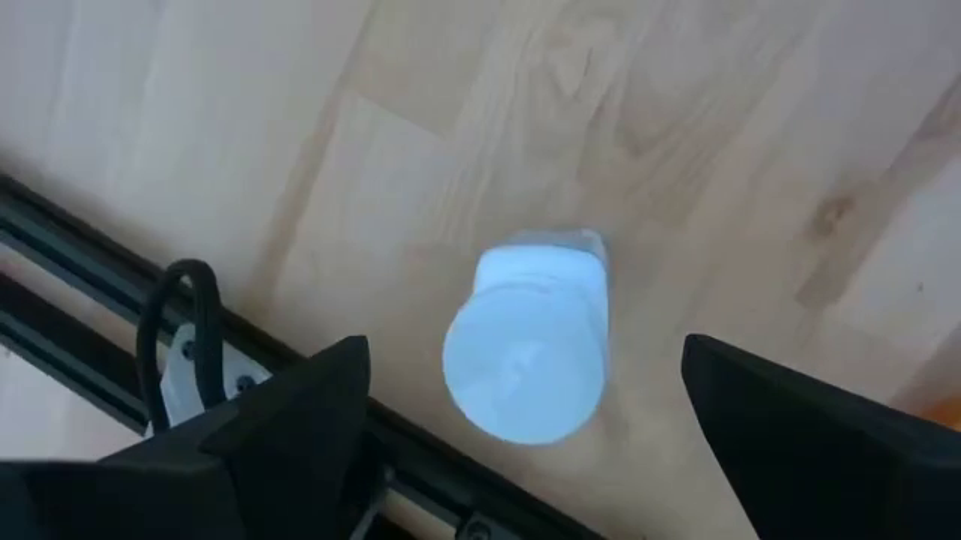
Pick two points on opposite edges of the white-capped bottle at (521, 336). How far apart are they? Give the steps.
True size ≈ 3.8 cm
Edges: (445, 336), (608, 336)
Size in pixels = 608 - 445 = 163 px
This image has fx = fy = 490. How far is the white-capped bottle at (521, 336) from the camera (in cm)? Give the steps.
Distance = focal length × true size / size in pixels = 490 × 3.8 / 163 = 11.4 cm
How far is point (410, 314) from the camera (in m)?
0.20
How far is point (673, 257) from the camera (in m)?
0.17
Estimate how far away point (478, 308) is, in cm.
11.3
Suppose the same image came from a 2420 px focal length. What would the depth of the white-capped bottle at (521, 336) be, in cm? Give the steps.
Distance = focal length × true size / size in pixels = 2420 × 3.8 / 163 = 56.4 cm
